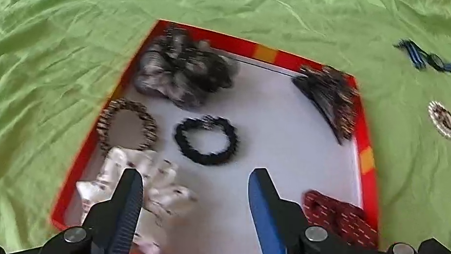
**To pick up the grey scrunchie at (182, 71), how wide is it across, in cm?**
6.9 centimeters

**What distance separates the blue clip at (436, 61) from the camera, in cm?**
45.7 centimeters

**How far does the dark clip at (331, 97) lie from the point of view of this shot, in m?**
0.302 meters

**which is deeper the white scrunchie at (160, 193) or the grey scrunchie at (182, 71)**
the grey scrunchie

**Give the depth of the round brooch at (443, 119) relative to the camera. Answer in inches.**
14.0 inches

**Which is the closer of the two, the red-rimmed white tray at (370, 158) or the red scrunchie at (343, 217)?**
the red scrunchie

